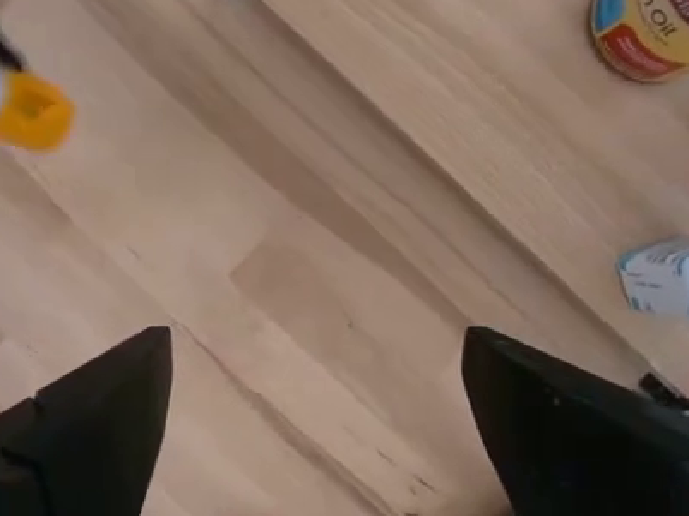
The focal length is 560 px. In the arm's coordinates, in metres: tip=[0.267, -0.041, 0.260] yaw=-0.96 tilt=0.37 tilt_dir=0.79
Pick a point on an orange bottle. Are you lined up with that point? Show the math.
Orange bottle: pixel (23, 108)
Where the gripper would land: (317, 283)
Gap right in the picture ≈ -0.142 m
Gap up in the picture ≈ 0.088 m
Picture right, in the arm's axes = (cos(yaw), sin(yaw)) = (cos(-0.96), sin(-0.96)) = (0.574, -0.819)
Picture up, in the arm's axes = (-sin(yaw), cos(yaw)) = (0.819, 0.574)
Move = gap right · picture right + gap up · picture up = -0.142 · (0.574, -0.819) + 0.088 · (0.819, 0.574) = (-0.009, 0.167) m
Target = tip + move = (0.267, -0.041) + (-0.009, 0.167) = (0.258, 0.126) m
Distance to move = √((-0.009)² + 0.167²) = 0.167 m
Lined up (within 0.02 m)? 0.167 ≥ 0.02, so no
